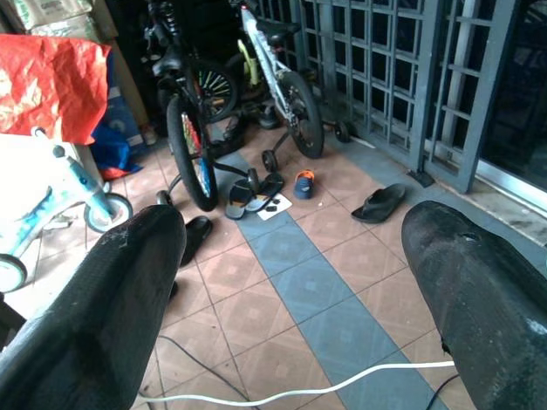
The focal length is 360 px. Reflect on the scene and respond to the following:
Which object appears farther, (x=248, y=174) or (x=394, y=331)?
(x=248, y=174)

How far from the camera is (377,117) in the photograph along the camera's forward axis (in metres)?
1.401

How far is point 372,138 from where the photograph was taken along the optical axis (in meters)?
1.440

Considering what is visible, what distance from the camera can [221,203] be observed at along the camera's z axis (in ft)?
4.455

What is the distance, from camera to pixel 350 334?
0.904 m

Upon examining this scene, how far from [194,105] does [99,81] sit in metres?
0.519

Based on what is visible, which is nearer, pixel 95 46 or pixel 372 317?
pixel 372 317

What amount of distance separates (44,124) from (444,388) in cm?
166.0

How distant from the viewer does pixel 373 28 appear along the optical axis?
1.261 meters

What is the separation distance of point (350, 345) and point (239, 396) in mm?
295

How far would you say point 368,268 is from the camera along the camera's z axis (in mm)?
1038

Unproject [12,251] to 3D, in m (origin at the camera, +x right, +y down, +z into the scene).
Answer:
(-0.923, 0.166, 1.250)

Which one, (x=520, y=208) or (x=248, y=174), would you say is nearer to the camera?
(x=520, y=208)

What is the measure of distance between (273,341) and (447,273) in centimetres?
91.6

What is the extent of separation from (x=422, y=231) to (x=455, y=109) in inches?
47.30

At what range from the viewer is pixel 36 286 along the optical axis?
122.9cm

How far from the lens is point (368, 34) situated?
1.274 metres

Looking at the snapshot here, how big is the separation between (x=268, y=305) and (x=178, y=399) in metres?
0.321

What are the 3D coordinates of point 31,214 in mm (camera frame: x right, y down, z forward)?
(-854, 32, 1247)

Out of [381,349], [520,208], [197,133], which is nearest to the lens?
[381,349]

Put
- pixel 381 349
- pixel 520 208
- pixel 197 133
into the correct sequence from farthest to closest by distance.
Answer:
pixel 197 133 > pixel 520 208 > pixel 381 349

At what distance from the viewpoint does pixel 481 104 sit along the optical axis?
100.2cm

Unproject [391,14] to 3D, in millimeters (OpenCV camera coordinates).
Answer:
(387, -626, 1148)
